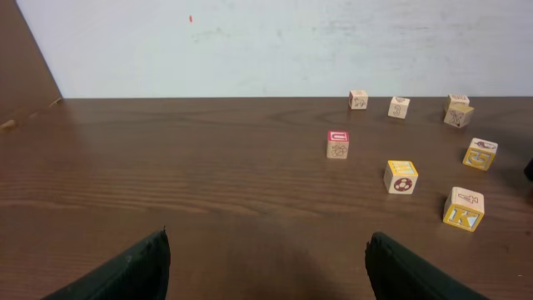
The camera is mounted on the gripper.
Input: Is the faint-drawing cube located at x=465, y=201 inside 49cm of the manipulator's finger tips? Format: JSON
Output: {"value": true}
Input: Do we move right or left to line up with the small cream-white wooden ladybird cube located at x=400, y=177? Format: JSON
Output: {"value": "right"}
